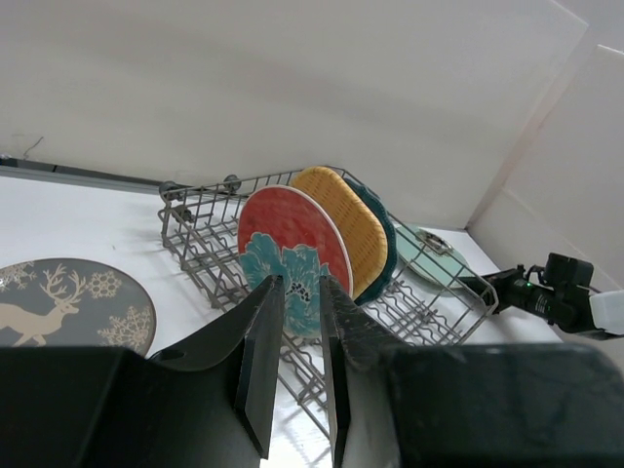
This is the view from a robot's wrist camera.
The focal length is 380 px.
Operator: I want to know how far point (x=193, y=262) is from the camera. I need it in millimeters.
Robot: Maybe 599 millimeters.
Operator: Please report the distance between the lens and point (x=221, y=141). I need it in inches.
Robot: Point (x=221, y=141) sits about 28.4 inches away.
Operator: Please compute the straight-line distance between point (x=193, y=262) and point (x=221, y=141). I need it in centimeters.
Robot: Somewhere around 25.4 centimeters.
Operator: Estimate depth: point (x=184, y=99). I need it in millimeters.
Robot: Approximately 655 millimeters.
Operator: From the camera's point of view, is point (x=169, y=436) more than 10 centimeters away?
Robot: no
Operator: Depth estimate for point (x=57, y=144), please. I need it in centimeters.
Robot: Point (x=57, y=144) sits about 63.7 centimeters away.
